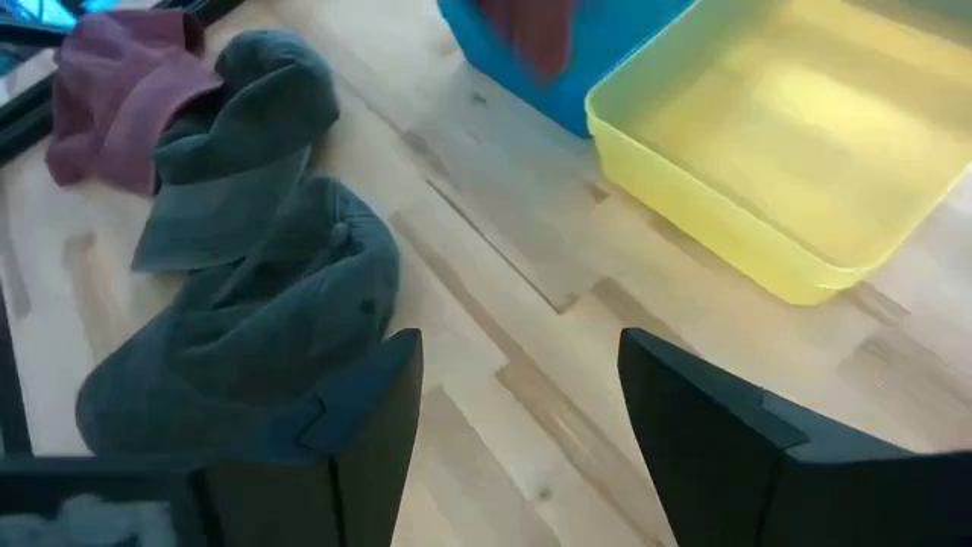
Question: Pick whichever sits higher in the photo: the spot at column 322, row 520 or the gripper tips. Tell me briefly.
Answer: In the photo, the gripper tips appear higher than the spot at column 322, row 520.

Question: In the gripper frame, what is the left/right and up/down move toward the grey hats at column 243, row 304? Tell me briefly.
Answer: Go 17.8 centimetres left and 8.2 centimetres down.

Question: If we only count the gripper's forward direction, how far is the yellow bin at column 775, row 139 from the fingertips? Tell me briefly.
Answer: Looks like 26.4 centimetres.

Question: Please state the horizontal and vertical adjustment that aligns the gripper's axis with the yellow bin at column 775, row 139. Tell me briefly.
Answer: You'd move 19.4 centimetres right and 2.4 centimetres up.

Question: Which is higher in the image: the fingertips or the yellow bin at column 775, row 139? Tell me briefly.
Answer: The yellow bin at column 775, row 139 is higher in the image.

